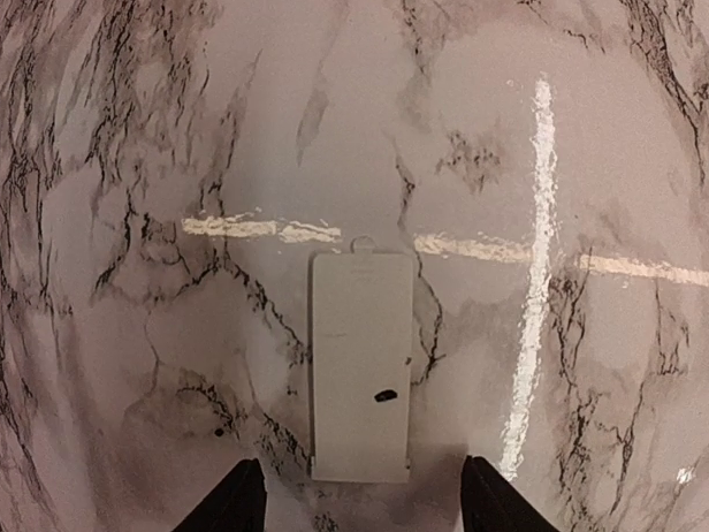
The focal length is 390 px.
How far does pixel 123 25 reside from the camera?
0.098 m

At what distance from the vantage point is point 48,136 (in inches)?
3.97

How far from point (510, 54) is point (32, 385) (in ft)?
0.626

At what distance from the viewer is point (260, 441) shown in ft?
0.323

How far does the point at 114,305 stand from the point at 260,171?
0.059 metres

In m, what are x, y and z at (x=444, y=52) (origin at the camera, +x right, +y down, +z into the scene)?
(0.024, -0.057, 0.092)

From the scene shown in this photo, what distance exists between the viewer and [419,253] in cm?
9.4

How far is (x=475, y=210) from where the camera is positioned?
9.3cm

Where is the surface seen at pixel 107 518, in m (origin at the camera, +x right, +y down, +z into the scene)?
(-0.094, 0.094, 0.104)

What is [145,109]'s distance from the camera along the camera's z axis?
9.8cm

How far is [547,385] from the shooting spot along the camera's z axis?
0.093 metres

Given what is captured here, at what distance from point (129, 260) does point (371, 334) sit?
72 mm

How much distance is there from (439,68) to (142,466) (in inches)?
5.85

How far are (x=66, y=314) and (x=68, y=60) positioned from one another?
0.090 m

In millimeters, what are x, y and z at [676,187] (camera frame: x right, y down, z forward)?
(97, -25, 88)

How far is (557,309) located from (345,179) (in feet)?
0.211

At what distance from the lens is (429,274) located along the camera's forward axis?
0.094 metres

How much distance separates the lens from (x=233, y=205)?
97 mm
